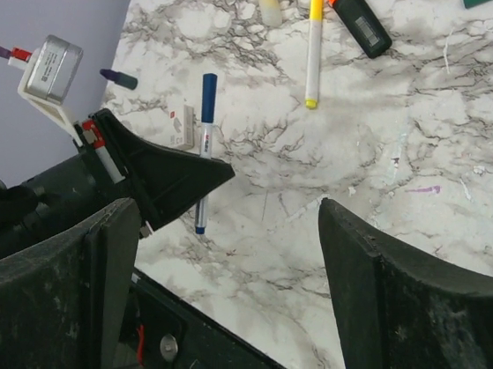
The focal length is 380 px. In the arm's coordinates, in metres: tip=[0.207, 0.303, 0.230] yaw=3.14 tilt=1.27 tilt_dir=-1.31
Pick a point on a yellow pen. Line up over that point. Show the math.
Yellow pen: at (315, 7)
Spot straight below the gripper: (408, 243)
Error right in the image ≈ -0.054 m
Error up in the image ≈ 0.243 m
Image right, in the arm's axes = (cos(yaw), sin(yaw)) = (cos(3.14), sin(3.14)) = (-1.000, 0.002)
Image up, in the arm's axes = (-sin(yaw), cos(yaw)) = (-0.002, -1.000)
Move = error right × image right + error up × image up = -0.054 × (-1.000, 0.002) + 0.243 × (-0.002, -1.000) = (0.054, -0.243) m
New position = tip + move = (0.207, 0.303) + (0.054, -0.243) = (0.261, 0.060) m
Length of the move = √(0.054² + (-0.243)²) = 0.249 m
Lined up before moving (within 0.02 m)? 0.249 ≥ 0.02, so no
